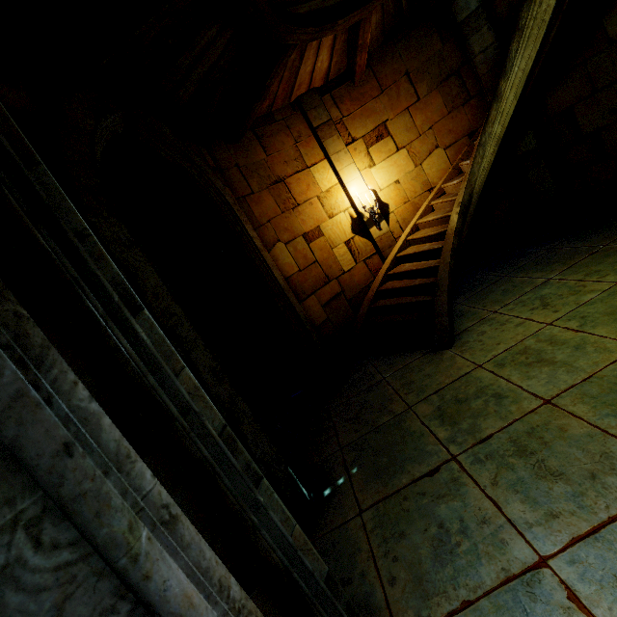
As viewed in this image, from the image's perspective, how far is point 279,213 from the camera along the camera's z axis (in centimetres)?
688

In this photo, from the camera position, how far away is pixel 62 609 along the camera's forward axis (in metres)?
0.51

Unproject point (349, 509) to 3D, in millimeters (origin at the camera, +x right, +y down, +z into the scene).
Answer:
(439, 2153, 3305)

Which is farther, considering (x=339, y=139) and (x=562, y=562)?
(x=339, y=139)

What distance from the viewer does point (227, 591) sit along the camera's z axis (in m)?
0.79

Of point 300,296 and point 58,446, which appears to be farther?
point 300,296

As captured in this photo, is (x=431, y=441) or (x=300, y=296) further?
(x=300, y=296)

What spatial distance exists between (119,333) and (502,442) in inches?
135

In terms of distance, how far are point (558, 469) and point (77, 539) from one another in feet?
10.8

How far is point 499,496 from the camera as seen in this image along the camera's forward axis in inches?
102

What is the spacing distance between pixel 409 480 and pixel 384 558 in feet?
2.57

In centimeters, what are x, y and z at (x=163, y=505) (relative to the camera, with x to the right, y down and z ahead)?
(-35, 48, 75)

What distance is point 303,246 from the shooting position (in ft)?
23.3

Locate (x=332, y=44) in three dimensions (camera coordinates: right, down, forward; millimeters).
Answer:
(456, -5088, 5953)

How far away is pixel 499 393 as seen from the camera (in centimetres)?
362

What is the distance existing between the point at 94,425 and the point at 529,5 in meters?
6.30

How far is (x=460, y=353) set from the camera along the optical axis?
4812mm

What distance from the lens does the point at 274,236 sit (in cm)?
668

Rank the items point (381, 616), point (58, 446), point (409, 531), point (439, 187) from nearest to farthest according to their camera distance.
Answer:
point (58, 446)
point (381, 616)
point (409, 531)
point (439, 187)

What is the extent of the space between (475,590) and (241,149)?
746 cm

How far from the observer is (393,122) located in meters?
7.40

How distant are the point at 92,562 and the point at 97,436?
0.24 metres

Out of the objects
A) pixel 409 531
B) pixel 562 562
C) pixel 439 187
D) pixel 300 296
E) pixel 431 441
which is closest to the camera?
pixel 562 562
